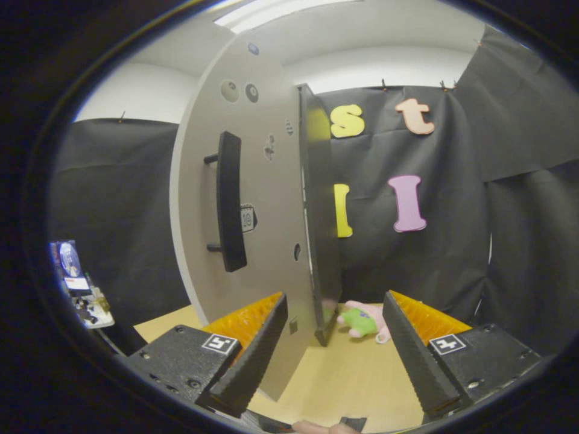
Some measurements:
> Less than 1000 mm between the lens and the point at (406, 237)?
Yep
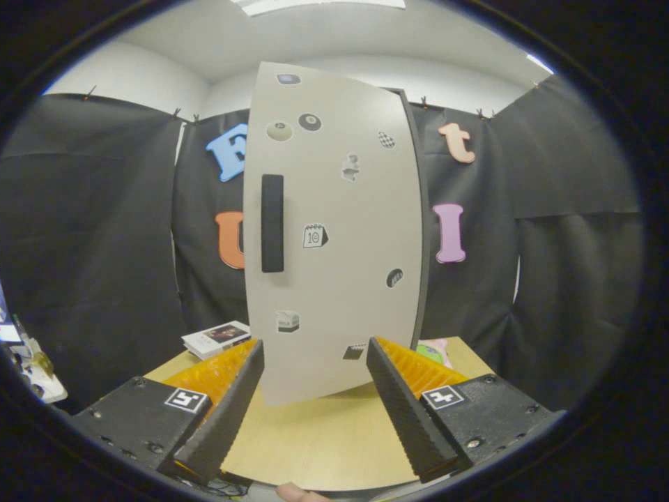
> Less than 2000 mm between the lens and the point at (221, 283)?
Yep
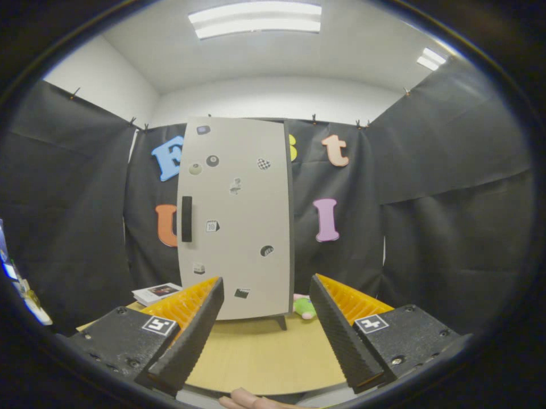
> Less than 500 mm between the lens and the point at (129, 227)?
Nope
